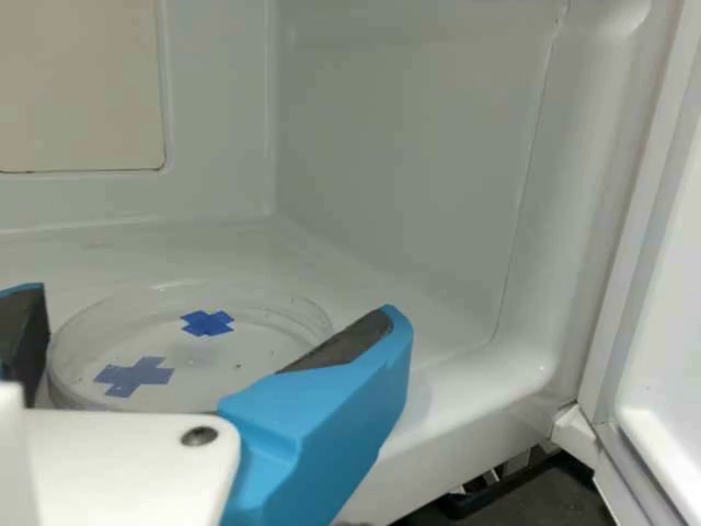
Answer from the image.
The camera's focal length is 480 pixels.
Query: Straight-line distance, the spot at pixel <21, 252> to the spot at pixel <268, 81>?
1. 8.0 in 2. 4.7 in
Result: 1
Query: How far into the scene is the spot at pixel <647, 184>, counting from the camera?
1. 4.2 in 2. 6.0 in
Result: 2
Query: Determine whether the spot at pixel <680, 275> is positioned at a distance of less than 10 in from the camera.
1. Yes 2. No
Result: 1
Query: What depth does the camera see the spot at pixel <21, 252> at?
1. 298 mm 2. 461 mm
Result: 1
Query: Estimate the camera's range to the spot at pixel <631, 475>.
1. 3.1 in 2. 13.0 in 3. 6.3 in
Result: 3
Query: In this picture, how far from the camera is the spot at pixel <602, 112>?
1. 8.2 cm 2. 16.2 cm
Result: 2
